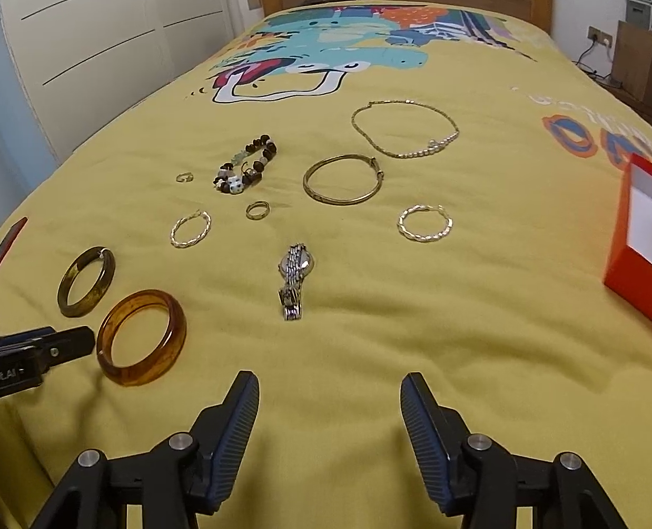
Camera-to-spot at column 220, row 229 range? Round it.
26 cm
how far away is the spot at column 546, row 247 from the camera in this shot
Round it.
19 cm
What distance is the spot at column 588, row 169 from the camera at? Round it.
25 cm
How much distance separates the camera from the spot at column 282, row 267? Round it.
22 cm
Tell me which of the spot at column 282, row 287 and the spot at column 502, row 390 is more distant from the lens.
the spot at column 282, row 287
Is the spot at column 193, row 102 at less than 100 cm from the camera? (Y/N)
Y
